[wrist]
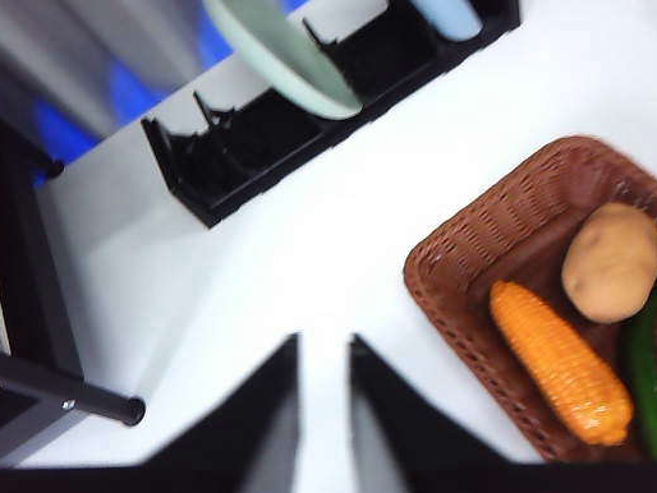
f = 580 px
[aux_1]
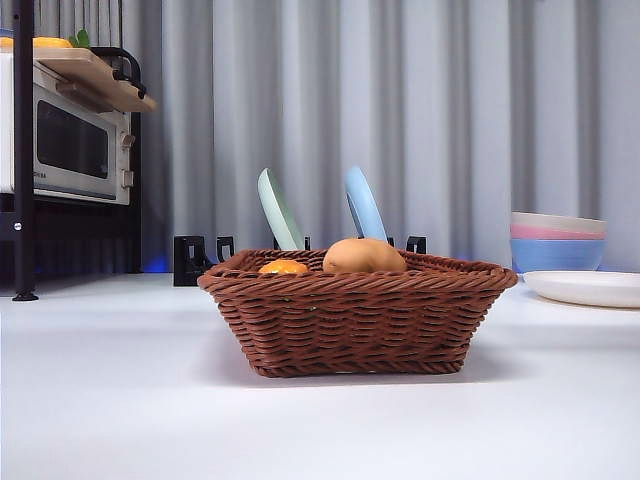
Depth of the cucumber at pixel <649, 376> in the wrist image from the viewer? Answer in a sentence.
The depth of the cucumber at pixel <649, 376> in the wrist image is 39.9 centimeters.

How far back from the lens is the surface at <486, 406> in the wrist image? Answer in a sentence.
The surface at <486, 406> in the wrist image appears at a camera distance of 46.9 centimeters.

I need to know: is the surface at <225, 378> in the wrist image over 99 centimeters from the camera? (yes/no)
No.

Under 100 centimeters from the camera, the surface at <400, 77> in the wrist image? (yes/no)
Yes.

